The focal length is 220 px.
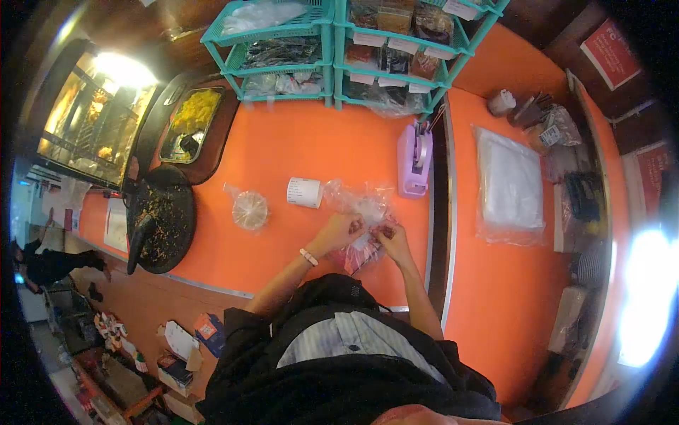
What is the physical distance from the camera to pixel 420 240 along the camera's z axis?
1.973ft

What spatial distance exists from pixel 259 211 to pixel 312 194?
0.14 meters

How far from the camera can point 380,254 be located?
540mm

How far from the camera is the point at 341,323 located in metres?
0.28

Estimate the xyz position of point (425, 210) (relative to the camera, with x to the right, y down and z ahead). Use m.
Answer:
(0.242, -0.028, 0.609)

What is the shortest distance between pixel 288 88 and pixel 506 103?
68.4cm

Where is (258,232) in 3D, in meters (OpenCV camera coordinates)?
(-0.255, 0.038, 0.622)

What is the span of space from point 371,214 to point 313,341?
327mm

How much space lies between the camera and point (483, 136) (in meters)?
0.51

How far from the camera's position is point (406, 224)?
0.61 m

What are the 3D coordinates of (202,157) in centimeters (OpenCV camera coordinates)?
(-43.0, -19.0, 54.4)

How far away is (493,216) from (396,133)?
0.38 metres

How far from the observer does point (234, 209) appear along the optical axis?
0.47 m

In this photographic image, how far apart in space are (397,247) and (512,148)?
0.51 m

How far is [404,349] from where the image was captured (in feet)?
0.76

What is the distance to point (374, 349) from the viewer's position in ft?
0.76

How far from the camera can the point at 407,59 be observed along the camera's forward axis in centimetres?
45.3

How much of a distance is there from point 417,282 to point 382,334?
20.5 cm
